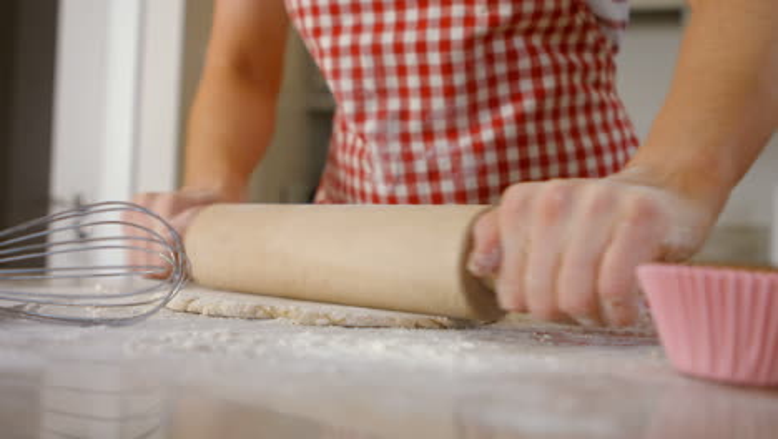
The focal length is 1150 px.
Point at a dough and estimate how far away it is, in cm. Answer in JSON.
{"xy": [298, 310], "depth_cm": 81.2}
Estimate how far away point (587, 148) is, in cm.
106.8
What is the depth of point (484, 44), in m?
1.047
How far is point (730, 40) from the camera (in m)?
0.816
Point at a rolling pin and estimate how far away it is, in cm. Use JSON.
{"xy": [343, 255], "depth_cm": 84.1}
